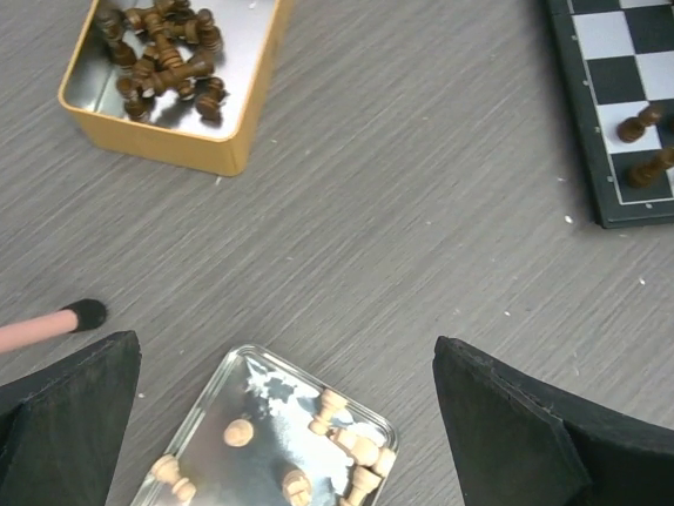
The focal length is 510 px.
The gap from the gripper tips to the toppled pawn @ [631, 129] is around 12 inches.
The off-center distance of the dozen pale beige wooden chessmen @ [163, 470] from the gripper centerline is 3 inches left.
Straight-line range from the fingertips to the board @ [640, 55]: 14 inches.
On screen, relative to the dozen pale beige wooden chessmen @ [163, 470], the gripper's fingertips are higher.
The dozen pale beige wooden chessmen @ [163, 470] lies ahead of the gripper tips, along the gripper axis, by 1 inch.
